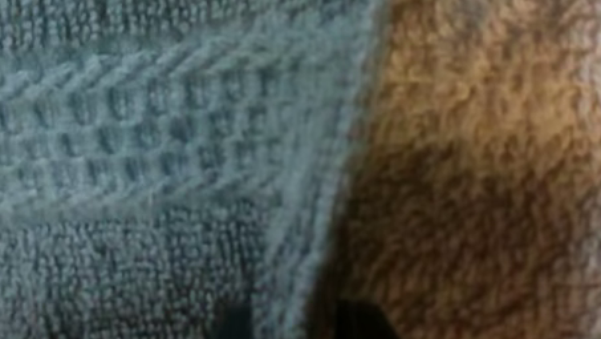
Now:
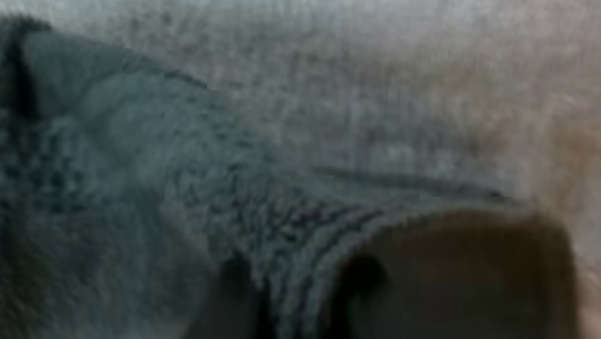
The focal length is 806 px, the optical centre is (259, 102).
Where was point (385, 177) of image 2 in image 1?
out of view
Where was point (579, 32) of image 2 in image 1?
out of view
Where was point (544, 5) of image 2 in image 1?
out of view
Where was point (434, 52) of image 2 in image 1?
out of view
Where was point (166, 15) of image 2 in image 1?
out of view
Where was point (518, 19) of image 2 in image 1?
out of view
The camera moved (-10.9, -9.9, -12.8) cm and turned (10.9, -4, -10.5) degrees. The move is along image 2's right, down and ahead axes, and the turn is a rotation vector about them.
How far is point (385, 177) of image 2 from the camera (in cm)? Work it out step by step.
In image 1: out of view, so can't triangulate
Depth by eye ≈ 29.0 cm
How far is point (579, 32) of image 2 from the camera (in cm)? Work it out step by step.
In image 1: out of view, so can't triangulate
Depth by eye ≈ 27.3 cm
